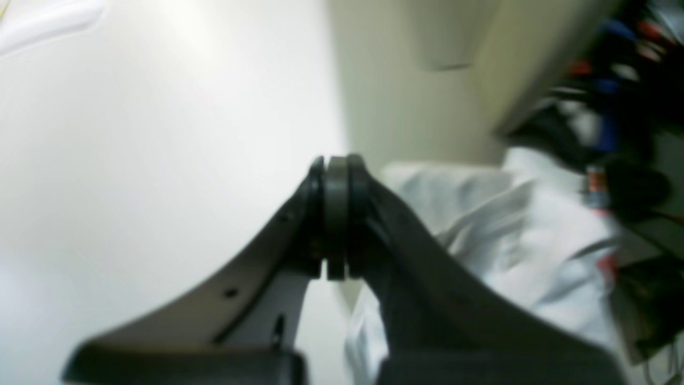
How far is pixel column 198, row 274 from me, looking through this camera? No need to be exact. 28cm
